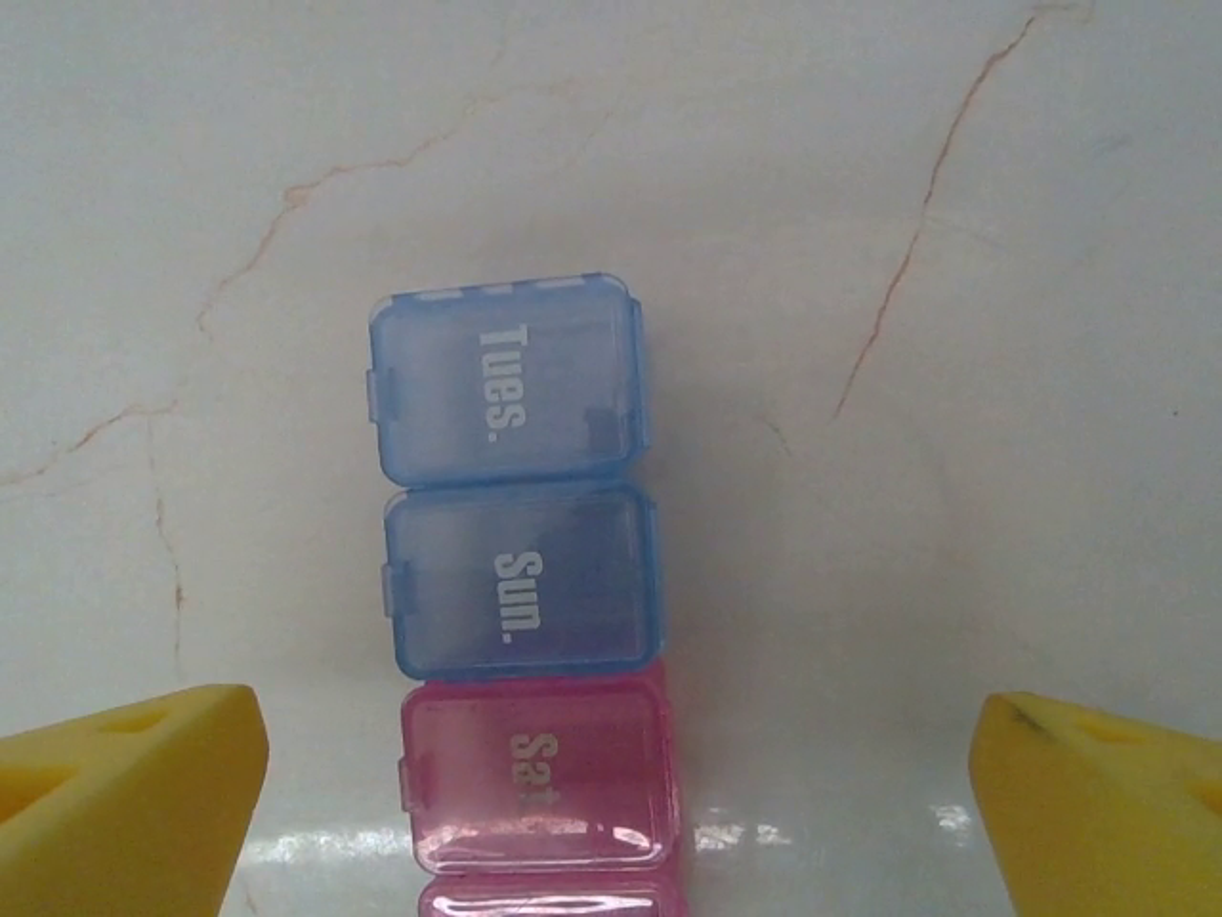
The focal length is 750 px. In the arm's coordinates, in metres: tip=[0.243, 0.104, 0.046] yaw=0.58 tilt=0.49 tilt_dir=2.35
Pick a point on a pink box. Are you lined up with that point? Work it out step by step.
Pink box: pixel (531, 774)
Spot straight below the gripper: (625, 700)
Error right in the image: about -0.013 m
Error up in the image: about -0.011 m
Image right, in the arm's axes = (cos(yaw), sin(yaw)) = (cos(0.58), sin(0.58)) = (0.836, 0.548)
Image up, in the arm's axes = (-sin(yaw), cos(yaw)) = (-0.548, 0.836)
Move = error right * image right + error up * image up = -0.013 * (0.836, 0.548) + (-0.011) * (-0.548, 0.836) = (-0.005, -0.016) m
Goal = tip + move = (0.243, 0.104) + (-0.005, -0.016) = (0.238, 0.088) m
Length of the move = sqrt((-0.005)^2 + (-0.016)^2) = 0.017 m
Lined up (within 0.02 m)? 0.017 < 0.02, so yes
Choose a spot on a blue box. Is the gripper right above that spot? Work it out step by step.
Blue box: pixel (510, 381)
Spot straight below the gripper: (625, 700)
Error right in the image: about -0.016 m
Error up in the image: about 0.044 m
Image right, in the arm's axes = (cos(yaw), sin(yaw)) = (cos(0.58), sin(0.58)) = (0.836, 0.548)
Image up, in the arm's axes = (-sin(yaw), cos(yaw)) = (-0.548, 0.836)
Move = error right * image right + error up * image up = -0.016 * (0.836, 0.548) + 0.044 * (-0.548, 0.836) = (-0.037, 0.028) m
Goal = tip + move = (0.243, 0.104) + (-0.037, 0.028) = (0.206, 0.132) m
Length of the move = sqrt((-0.037)^2 + 0.028^2) = 0.046 m
Lined up (within 0.02 m)? 0.046 >= 0.02, so no
